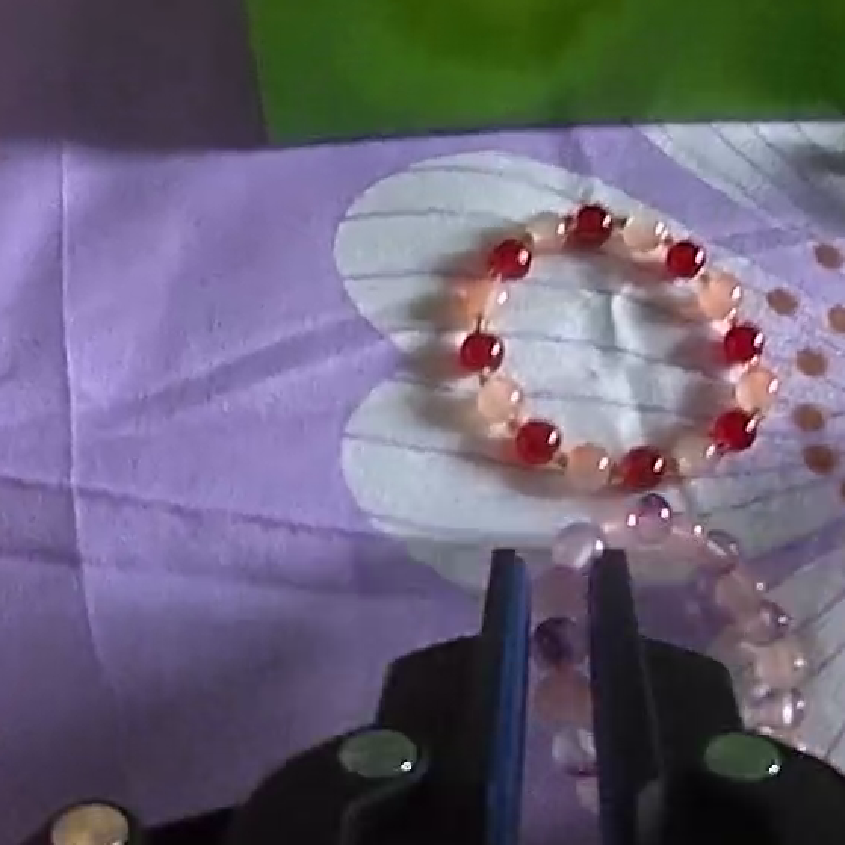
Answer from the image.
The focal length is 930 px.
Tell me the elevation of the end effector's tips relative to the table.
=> The tips are 2.1 cm up.
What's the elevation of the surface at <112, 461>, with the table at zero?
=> Its height is 0.0 cm.
